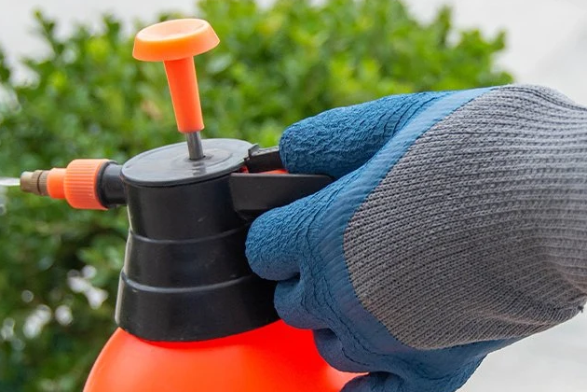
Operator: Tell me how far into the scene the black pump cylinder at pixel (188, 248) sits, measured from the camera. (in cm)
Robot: 69.7
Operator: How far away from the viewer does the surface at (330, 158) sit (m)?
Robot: 0.699
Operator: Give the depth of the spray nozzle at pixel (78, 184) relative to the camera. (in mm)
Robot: 724
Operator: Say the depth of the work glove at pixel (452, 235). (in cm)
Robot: 66.5
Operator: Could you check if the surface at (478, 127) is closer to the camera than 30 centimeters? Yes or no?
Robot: No
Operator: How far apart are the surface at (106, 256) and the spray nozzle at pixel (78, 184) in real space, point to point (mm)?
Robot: 235
